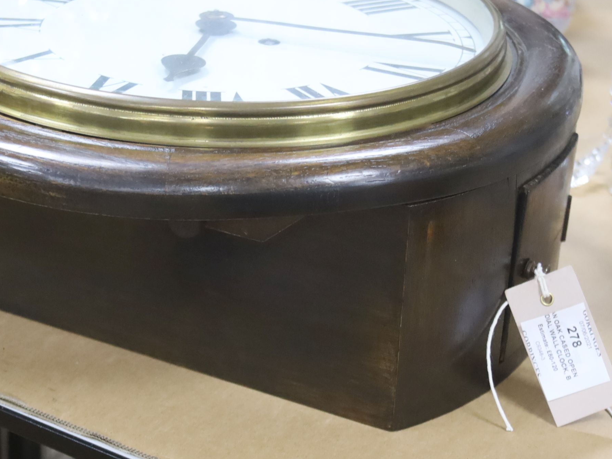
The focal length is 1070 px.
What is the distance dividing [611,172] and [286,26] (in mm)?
479

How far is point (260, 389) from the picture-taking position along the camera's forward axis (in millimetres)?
804

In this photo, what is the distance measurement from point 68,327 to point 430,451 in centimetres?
30

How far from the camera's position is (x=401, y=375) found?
2.46 feet

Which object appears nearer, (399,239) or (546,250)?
(399,239)

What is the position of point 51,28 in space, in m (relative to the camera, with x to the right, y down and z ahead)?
(-0.20, -0.16, 0.85)

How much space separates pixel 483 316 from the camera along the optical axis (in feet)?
2.58

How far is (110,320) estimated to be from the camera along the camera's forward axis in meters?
0.82

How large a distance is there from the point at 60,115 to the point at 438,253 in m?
0.27

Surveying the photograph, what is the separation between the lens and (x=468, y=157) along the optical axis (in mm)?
695

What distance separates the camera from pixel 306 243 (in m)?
0.72

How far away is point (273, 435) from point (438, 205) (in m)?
0.21

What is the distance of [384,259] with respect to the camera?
28.1 inches

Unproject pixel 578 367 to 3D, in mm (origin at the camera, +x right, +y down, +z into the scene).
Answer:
(199, 101, 792)

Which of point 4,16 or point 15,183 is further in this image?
point 4,16

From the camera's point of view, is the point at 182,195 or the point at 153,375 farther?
the point at 153,375

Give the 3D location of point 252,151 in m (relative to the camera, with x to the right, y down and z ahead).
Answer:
(-0.03, -0.05, 0.68)

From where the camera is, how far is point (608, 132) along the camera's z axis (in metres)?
1.12

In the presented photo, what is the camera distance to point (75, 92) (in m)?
0.69

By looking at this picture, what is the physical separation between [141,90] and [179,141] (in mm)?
90

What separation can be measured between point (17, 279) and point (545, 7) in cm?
81
